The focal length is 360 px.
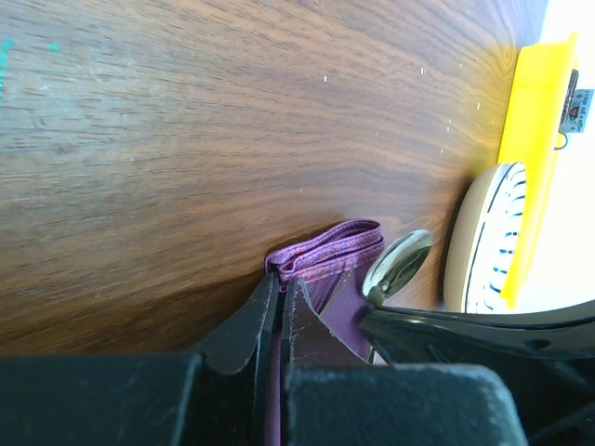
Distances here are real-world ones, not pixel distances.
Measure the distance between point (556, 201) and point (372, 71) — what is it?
0.660m

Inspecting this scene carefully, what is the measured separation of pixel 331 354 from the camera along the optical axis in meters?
0.076

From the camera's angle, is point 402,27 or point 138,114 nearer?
point 138,114

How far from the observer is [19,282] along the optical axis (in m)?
0.081

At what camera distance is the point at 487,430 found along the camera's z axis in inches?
1.17

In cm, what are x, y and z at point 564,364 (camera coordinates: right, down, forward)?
(9.7, 5.2, 13.3)

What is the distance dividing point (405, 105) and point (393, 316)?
130 mm

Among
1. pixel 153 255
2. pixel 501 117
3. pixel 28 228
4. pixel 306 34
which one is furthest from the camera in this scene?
pixel 501 117

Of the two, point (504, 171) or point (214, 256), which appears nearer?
point (214, 256)

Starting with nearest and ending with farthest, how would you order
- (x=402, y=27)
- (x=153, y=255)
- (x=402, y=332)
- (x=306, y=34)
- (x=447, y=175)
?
(x=153, y=255)
(x=306, y=34)
(x=402, y=332)
(x=402, y=27)
(x=447, y=175)

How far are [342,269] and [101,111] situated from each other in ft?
0.393

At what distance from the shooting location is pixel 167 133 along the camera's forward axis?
0.102 meters

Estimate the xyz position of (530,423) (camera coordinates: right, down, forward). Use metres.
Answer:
(0.091, 0.079, 0.143)

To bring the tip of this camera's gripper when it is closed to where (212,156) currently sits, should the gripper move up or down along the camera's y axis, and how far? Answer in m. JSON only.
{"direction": "up", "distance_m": 0.047}

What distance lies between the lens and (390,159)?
224 millimetres

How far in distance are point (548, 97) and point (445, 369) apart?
1.806ft

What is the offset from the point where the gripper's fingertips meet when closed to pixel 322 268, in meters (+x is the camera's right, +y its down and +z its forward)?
(0.016, -0.006, 0.014)

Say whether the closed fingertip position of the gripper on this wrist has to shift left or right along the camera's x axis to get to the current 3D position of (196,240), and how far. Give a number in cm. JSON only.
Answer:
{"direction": "left", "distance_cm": 2.7}

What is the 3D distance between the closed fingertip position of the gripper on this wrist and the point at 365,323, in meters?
0.063

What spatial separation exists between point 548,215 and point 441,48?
1.899ft

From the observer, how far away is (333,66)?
158 millimetres

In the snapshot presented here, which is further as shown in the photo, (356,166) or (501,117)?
(501,117)

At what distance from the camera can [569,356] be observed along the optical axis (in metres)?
0.130

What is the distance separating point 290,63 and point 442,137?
197mm

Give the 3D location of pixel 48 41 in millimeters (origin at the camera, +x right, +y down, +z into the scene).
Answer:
(-54, -39, 76)

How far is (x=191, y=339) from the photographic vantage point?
125 mm

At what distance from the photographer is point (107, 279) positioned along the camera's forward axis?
97 millimetres
